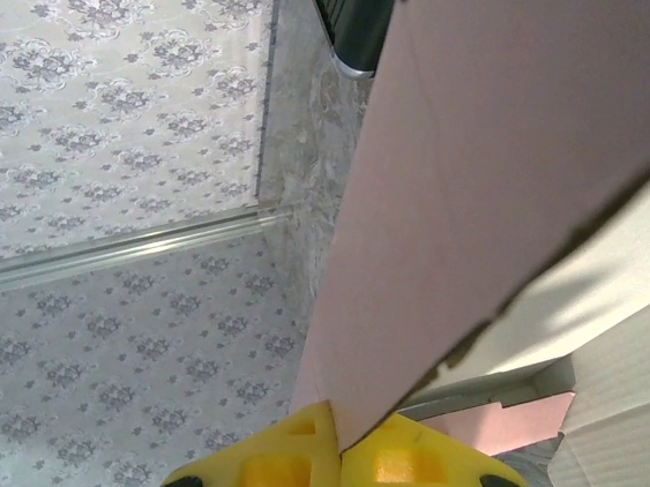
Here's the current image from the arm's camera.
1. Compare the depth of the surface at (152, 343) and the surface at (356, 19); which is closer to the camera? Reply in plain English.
Going with the surface at (356, 19).
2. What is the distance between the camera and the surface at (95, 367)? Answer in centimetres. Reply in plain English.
The surface at (95, 367) sits about 69.6cm away.
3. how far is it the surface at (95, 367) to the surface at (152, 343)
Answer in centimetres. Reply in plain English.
~8.9cm
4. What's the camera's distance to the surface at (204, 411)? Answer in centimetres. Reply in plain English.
The depth is 69.2cm.
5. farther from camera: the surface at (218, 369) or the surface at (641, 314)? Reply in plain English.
The surface at (218, 369) is the farther one.
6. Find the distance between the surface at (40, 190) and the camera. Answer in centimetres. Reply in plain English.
Depth: 60.9cm.
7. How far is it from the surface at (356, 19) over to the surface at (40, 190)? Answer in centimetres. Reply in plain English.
58.2cm
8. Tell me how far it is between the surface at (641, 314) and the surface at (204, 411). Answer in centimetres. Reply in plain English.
Around 65.5cm, point to point.
